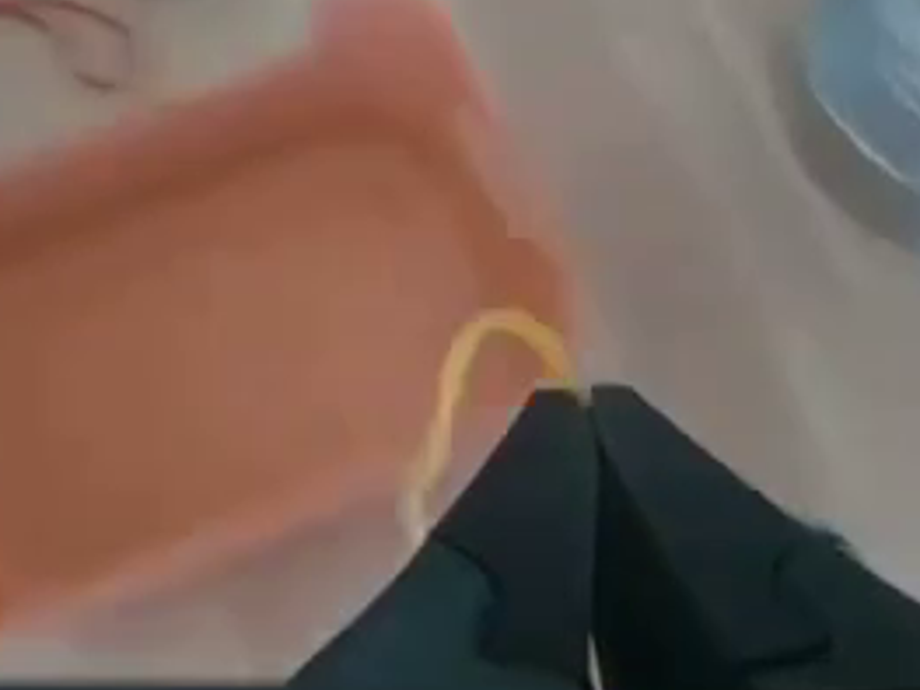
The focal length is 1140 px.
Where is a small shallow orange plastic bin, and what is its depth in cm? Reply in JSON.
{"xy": [106, 341], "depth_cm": 37.7}
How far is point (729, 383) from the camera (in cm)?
37.5
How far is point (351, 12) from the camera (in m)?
0.349
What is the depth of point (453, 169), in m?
0.379
